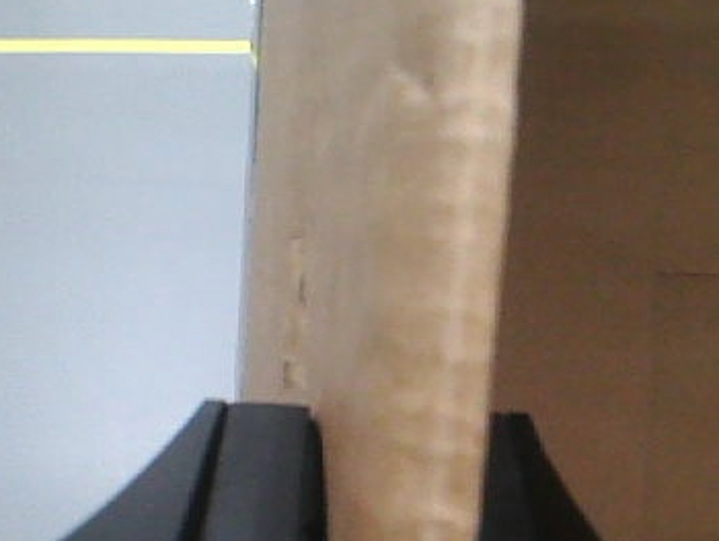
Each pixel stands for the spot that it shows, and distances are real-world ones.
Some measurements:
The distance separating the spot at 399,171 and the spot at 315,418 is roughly 36 mm.
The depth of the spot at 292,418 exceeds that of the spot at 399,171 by 25 mm.
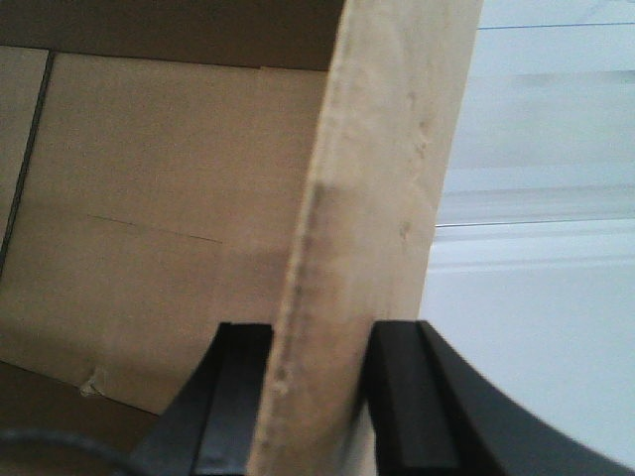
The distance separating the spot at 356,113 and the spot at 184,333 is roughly 314 mm.
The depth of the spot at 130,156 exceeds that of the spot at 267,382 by 320 mm.
